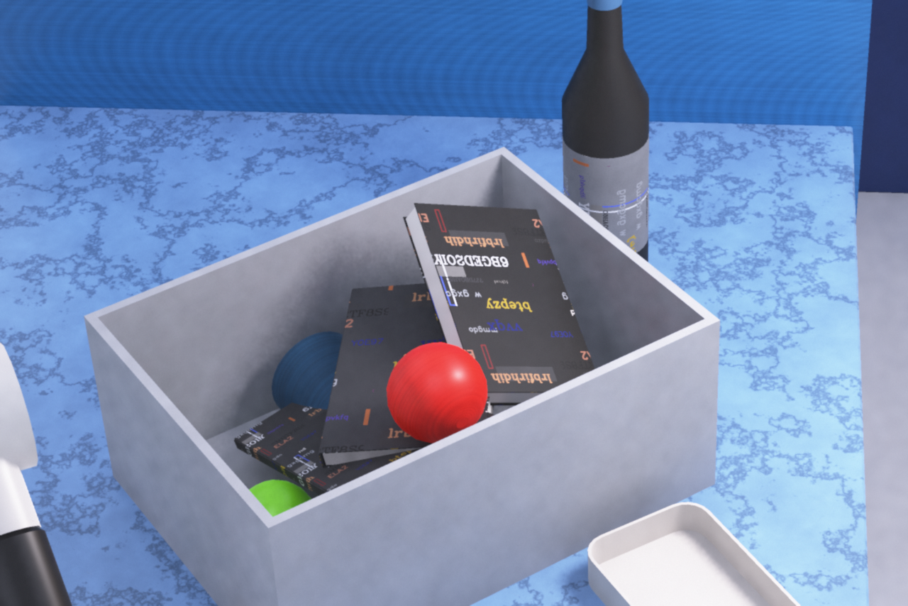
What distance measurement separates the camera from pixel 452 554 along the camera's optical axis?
1.745m

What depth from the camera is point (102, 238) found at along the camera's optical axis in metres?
2.199

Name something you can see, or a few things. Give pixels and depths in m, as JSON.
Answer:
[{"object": "book", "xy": [499, 296], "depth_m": 1.848}]

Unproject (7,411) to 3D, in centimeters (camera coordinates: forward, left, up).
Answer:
(123.2, 23.9, -5.8)

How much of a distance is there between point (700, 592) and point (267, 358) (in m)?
0.423

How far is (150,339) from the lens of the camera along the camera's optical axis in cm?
186.3

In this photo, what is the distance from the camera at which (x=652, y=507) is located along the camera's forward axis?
1.854 metres

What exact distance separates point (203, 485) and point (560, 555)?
0.297 m

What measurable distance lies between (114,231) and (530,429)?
638mm

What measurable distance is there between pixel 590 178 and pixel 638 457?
1.014ft

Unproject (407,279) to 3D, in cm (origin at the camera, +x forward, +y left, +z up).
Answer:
(199.0, 4.0, 2.0)

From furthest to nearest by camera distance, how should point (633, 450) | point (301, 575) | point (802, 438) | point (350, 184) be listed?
point (350, 184), point (802, 438), point (633, 450), point (301, 575)

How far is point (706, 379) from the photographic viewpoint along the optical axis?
5.935 ft

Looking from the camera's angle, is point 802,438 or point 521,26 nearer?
point 802,438

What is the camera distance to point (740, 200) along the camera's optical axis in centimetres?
219.9

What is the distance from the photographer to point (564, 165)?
2.040 m

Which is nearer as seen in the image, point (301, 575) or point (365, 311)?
point (301, 575)

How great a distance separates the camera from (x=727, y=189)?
2.215m
